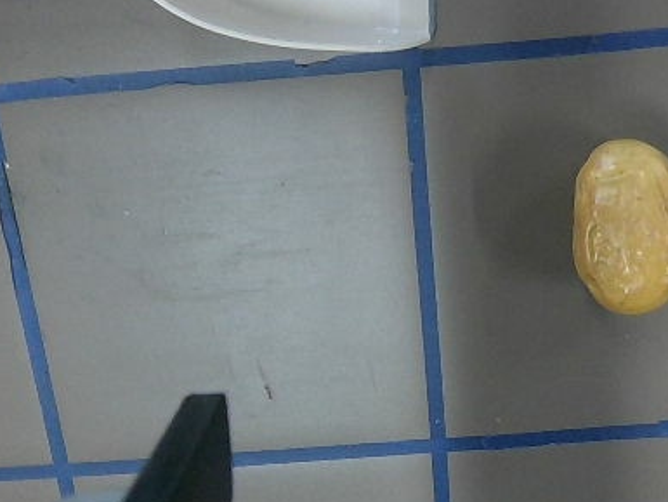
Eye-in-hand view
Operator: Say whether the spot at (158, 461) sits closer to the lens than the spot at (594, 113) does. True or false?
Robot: true
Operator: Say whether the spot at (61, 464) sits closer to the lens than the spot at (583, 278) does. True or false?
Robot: false
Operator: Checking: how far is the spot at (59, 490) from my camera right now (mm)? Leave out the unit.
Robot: 504
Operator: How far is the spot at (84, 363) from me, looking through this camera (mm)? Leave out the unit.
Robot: 486
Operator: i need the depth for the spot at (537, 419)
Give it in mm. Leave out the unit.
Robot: 475
